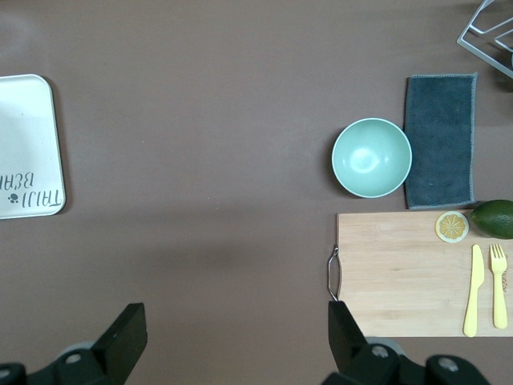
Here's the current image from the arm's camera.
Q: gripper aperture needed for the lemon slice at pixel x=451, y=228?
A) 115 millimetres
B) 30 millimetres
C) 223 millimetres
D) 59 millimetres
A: D
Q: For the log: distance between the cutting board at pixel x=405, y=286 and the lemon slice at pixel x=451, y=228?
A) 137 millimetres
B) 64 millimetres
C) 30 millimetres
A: A
